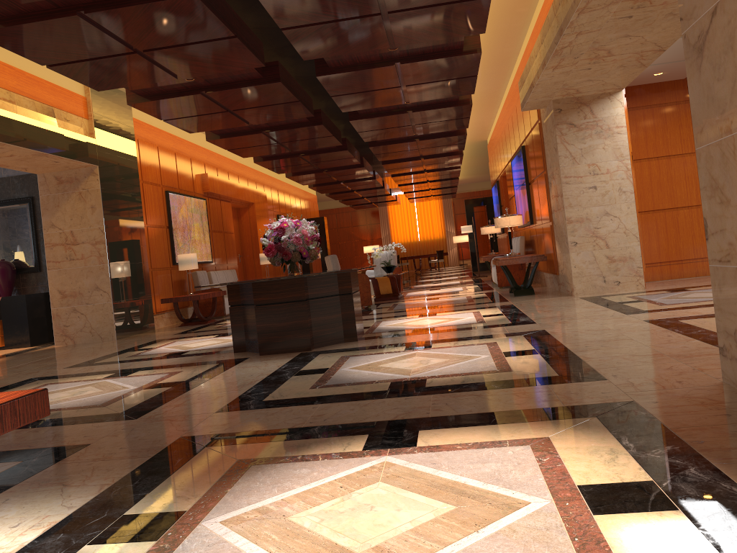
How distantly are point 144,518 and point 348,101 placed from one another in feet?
27.2

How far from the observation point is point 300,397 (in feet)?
13.2

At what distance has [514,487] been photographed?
215cm

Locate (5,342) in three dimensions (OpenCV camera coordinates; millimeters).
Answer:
(-5953, 1498, 10456)

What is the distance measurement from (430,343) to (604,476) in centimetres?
361

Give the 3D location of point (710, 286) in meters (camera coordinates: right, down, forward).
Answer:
(4.32, 0.45, 8.04)

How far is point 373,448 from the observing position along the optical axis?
9.08ft

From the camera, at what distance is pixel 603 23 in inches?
231

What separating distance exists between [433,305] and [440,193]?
17.7 meters

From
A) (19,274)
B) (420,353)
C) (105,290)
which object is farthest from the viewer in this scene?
(19,274)

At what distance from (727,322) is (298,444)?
2162 millimetres

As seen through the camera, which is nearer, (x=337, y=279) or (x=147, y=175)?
(x=337, y=279)

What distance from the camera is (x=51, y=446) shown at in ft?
11.4

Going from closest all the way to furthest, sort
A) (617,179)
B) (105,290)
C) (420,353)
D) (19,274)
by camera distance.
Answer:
(420,353) → (617,179) → (105,290) → (19,274)

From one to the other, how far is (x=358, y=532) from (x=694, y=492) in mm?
1036

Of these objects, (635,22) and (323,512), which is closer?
(323,512)

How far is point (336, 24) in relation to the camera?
6.62m

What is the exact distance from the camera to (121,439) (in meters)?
3.43

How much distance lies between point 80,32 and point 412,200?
77.1 feet

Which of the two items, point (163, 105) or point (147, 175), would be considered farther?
point (147, 175)

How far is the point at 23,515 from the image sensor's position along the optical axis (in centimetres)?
241

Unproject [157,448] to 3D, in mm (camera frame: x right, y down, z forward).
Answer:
(-1050, 980, 3170)

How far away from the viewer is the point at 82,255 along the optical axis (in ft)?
32.8
